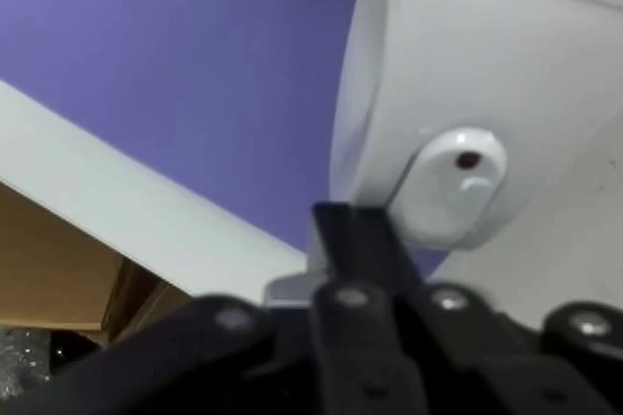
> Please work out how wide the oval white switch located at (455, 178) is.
1.8 centimeters
